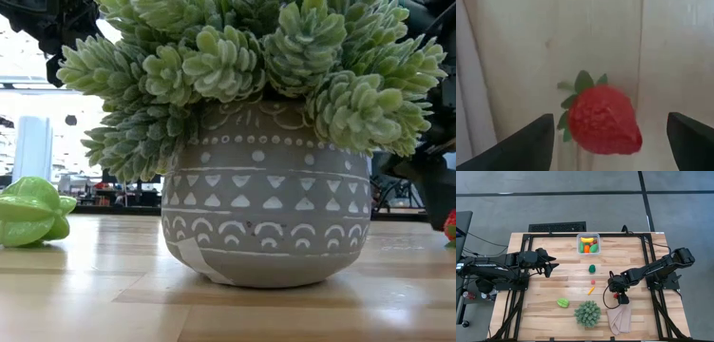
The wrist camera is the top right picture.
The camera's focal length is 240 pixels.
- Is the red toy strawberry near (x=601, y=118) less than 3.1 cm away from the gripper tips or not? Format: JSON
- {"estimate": true}
